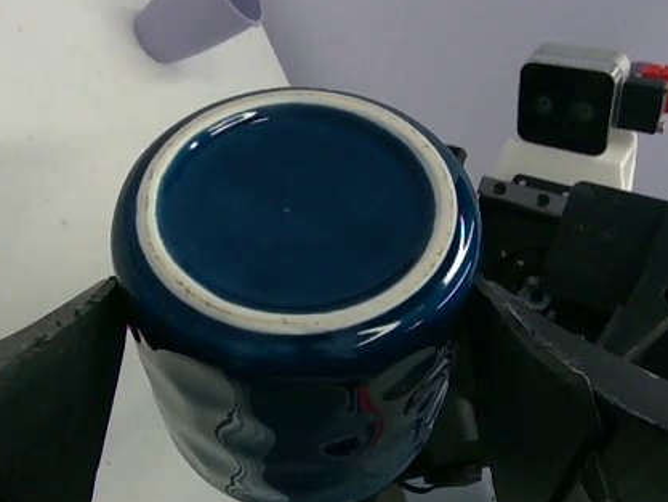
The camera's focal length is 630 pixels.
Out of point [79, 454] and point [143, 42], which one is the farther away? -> point [143, 42]
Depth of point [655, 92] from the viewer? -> 259 millimetres
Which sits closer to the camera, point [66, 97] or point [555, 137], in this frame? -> point [555, 137]
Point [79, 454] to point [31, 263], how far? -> 313 millimetres
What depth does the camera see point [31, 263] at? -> 396 millimetres
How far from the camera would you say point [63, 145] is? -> 453 millimetres
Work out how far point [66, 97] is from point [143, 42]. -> 133 millimetres
